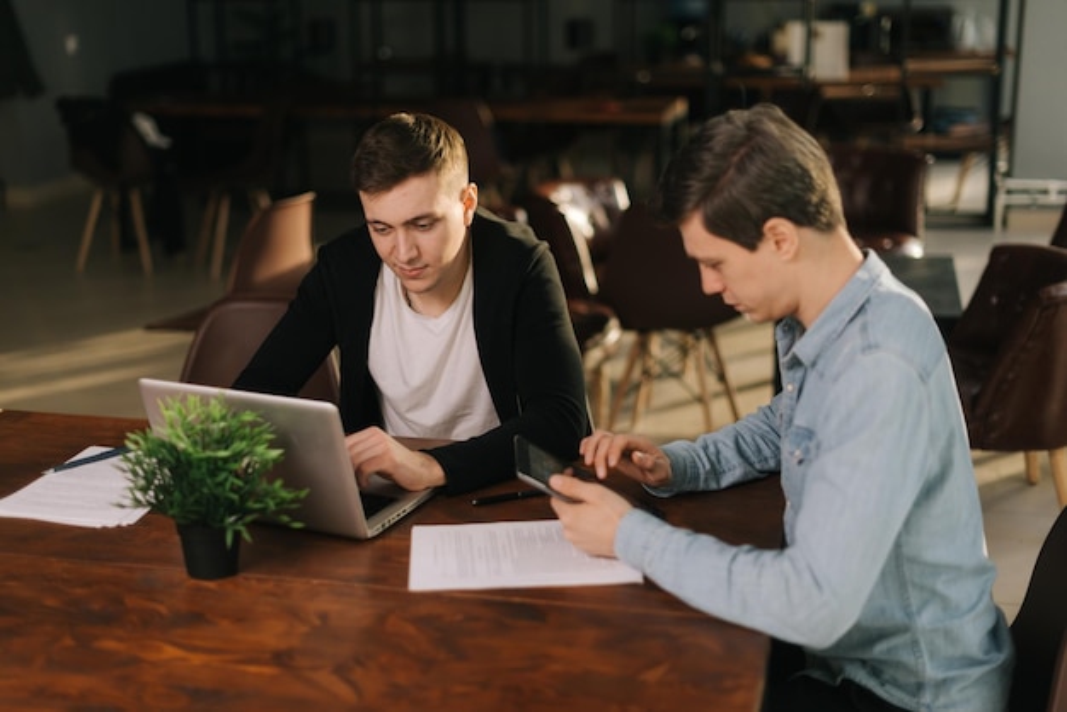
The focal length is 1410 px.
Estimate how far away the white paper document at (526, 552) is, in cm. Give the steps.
Opposite edges: (408, 583), (642, 574)
Actual size: about 33.7 cm
Size in pixels = sqrt((642 - 408)^2 + (583 - 574)^2) = 234 px
Distance from the camera = focal length * actual size / size in pixels = 1410 * 33.7 / 234 = 203.1 cm
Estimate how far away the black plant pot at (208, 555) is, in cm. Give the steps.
Opposite edges: (182, 551), (239, 551)
Actual size: about 8.1 cm
Size in pixels = 239 - 182 = 57 px
Distance from the camera = focal length * actual size / size in pixels = 1410 * 8.1 / 57 = 200.4 cm
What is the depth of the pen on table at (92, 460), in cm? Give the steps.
Opposite edges: (47, 471), (126, 449)
Actual size: about 15.0 cm
Size in pixels = sqrt((126 - 47)^2 + (471 - 449)^2) = 82 px
Distance from the camera = focal length * actual size / size in pixels = 1410 * 15.0 / 82 = 257.9 cm
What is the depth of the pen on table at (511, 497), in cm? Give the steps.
Opposite edges: (470, 503), (541, 491)
Actual size: about 11.7 cm
Size in pixels = sqrt((541 - 470)^2 + (503 - 491)^2) = 72 px
Distance from the camera = focal length * actual size / size in pixels = 1410 * 11.7 / 72 = 229.1 cm
